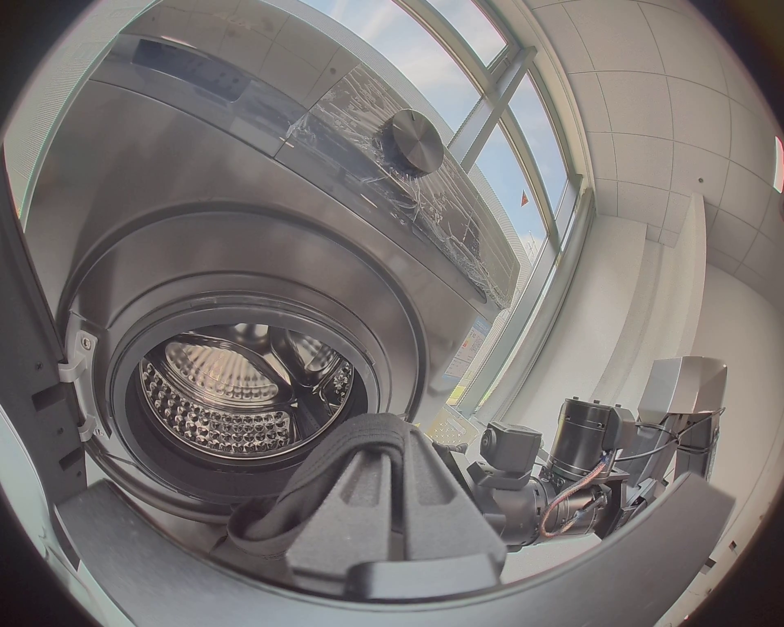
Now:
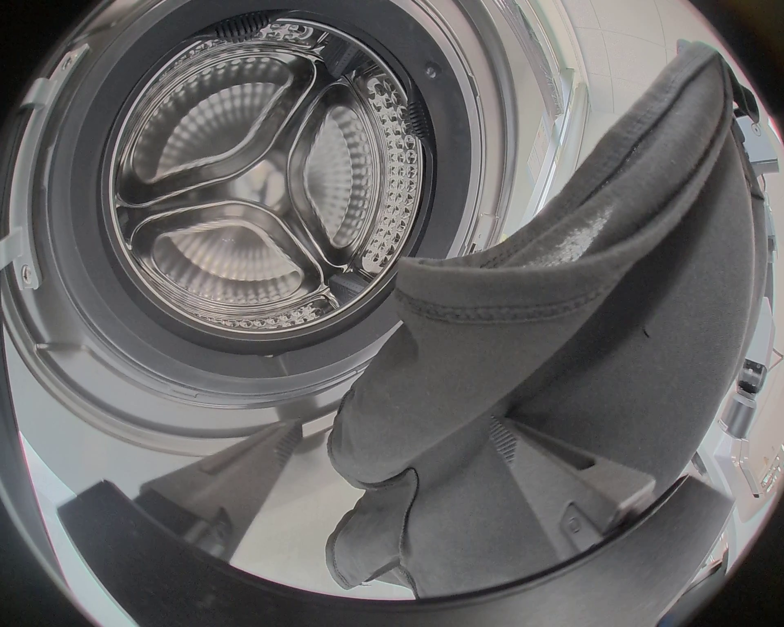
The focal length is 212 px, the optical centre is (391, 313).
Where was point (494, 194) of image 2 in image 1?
[403, 403]
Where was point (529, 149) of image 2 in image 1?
[449, 361]
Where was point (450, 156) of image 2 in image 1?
[360, 386]
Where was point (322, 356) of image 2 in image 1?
[263, 484]
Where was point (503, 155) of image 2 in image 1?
[413, 377]
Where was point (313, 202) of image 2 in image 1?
[292, 341]
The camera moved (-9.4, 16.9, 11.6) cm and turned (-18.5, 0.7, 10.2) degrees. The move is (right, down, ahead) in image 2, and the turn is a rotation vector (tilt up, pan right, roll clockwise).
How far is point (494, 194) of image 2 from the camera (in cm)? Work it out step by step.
Match in image 1: (403, 403)
Lens distortion: too large to triangulate
Depth by eye ≈ 21.6 cm
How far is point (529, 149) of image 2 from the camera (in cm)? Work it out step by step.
Match in image 1: (449, 361)
Lens distortion: too large to triangulate
Depth by eye ≈ 20.1 cm
